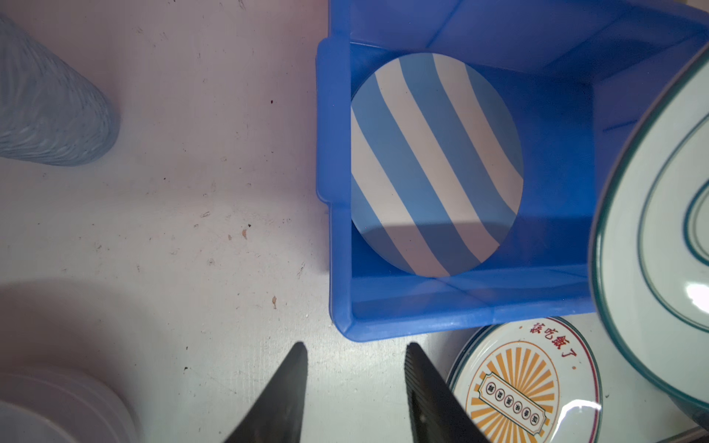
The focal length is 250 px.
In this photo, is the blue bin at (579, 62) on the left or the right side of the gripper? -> right
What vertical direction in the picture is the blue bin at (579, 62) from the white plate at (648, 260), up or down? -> up
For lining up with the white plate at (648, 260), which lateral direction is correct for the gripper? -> right
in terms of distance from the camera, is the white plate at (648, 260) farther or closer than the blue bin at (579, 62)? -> closer
